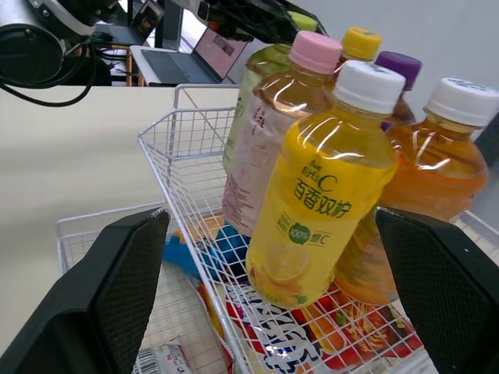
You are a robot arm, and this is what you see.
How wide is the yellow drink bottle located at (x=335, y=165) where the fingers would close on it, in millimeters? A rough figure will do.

Somewhere near 59 mm.

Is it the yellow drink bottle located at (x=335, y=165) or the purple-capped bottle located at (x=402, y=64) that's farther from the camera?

Looks like the purple-capped bottle.

